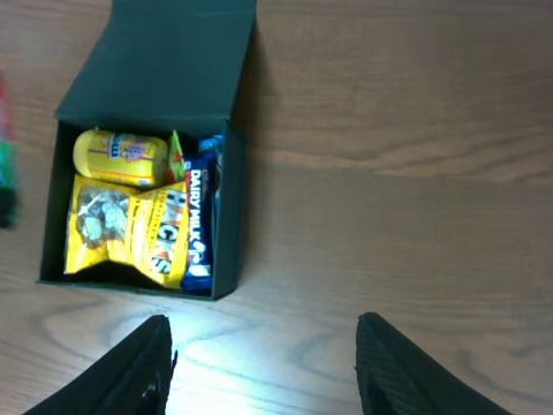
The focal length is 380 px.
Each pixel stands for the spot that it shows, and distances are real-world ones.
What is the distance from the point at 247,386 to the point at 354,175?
0.269 m

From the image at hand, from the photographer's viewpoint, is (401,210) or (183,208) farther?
(401,210)

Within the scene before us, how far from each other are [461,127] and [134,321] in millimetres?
441

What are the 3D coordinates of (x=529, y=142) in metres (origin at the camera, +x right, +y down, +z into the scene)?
(0.271, -0.070, 0.411)

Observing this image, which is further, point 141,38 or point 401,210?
point 141,38

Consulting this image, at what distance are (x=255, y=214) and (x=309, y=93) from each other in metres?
0.158

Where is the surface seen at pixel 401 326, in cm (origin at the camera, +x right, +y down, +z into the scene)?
(13.4, 12.8, 40.8)

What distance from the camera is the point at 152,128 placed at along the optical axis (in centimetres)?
41.0

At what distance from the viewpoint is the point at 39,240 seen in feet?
1.554

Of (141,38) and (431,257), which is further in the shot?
(141,38)

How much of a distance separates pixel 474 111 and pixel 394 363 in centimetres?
42.5

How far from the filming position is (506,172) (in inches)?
16.16

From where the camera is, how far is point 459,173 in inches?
16.40

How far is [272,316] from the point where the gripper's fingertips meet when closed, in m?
0.343

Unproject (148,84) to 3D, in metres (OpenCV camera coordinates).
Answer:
(-0.145, -0.138, 0.413)

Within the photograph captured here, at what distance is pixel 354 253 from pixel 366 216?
4.4cm

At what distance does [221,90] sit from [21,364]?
1.400 ft

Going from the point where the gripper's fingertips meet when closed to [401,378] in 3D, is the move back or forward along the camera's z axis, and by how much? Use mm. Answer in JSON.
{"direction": "back", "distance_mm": 27}

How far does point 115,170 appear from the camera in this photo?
397mm

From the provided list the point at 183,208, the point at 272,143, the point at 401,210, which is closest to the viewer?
the point at 183,208

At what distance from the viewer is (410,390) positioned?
64mm

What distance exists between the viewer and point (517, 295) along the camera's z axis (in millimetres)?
396

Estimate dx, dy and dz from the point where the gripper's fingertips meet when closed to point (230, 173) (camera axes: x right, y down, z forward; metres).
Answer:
(-0.044, -0.070, 0.300)

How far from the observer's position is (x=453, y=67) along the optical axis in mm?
430

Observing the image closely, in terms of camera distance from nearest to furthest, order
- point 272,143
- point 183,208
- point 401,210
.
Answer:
point 183,208, point 401,210, point 272,143

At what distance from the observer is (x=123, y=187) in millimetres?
403

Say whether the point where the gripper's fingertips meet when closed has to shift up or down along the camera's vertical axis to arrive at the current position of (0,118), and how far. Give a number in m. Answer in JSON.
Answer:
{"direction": "up", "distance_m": 0.102}
